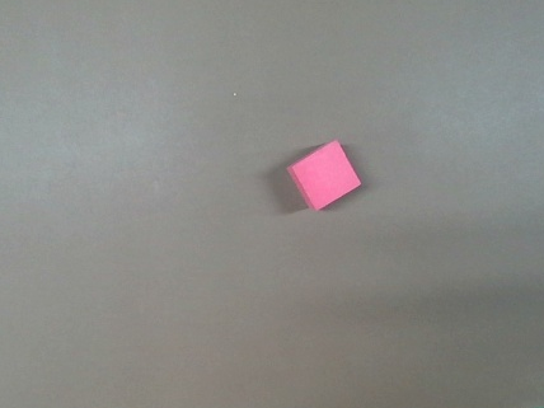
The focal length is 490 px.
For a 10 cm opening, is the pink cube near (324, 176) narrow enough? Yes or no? yes
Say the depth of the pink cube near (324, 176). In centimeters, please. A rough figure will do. Roughly 56 cm from the viewpoint.
